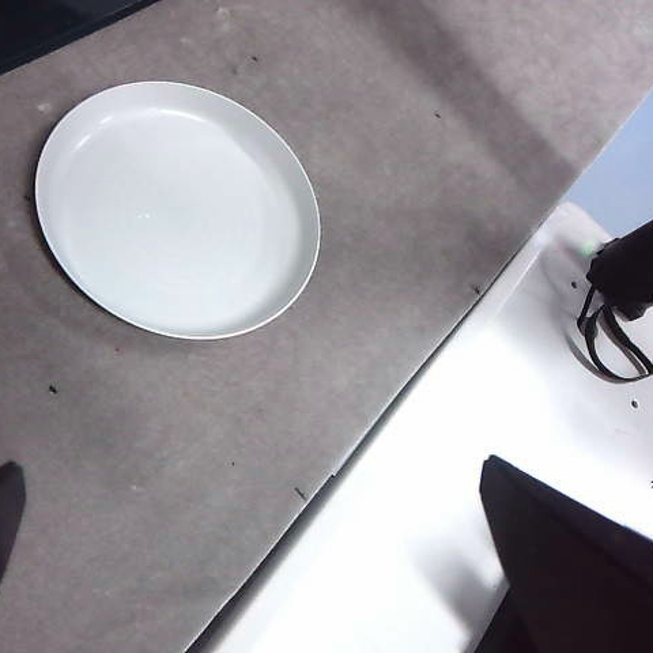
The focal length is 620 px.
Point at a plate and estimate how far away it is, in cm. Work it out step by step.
Location: (177, 207)
Endpoints: (47, 144), (310, 276)
Span in pixels = √((310 − 47)² + (276 − 144)²) = 294 px
True span ≈ 18.6 cm
Depth = focal length × true span / span in pixels = 620 × 18.6 / 294 = 39.2 cm
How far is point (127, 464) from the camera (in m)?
0.35
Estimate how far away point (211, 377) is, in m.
0.39
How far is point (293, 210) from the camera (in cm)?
44.1
